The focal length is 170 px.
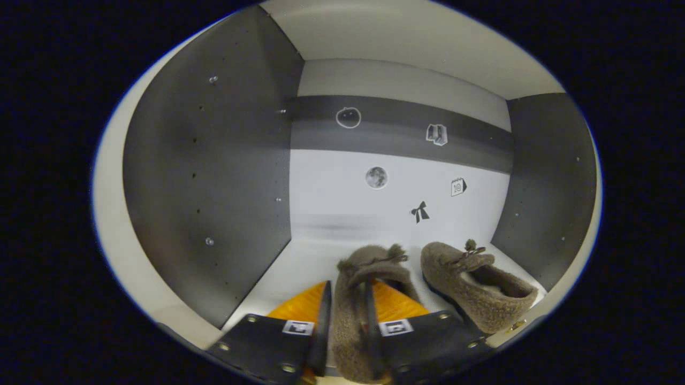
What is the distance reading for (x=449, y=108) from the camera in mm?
254

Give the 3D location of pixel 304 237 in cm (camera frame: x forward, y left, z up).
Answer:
(35.2, 8.5, -10.1)

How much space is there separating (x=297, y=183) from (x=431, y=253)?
27.3 cm

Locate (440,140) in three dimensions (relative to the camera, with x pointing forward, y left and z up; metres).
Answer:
(0.279, -0.186, 0.122)

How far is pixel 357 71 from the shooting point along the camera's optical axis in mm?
240

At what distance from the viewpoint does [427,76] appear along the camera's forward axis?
0.231 meters

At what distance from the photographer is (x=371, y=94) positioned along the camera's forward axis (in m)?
0.263

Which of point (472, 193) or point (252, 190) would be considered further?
point (472, 193)

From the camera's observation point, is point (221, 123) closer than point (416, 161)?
Yes

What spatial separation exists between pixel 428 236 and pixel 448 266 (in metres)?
0.159

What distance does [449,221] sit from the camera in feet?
1.039

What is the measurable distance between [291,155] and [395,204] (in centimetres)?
22.6

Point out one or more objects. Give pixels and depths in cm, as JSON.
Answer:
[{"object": "fuzzy brown shoe", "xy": [369, 278], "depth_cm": 13.9}]

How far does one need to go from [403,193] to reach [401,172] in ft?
0.146

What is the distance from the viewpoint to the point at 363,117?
0.278m

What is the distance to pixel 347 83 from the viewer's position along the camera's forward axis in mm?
253

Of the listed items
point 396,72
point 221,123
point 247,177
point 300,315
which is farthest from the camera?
point 396,72

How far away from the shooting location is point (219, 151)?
0.122 metres
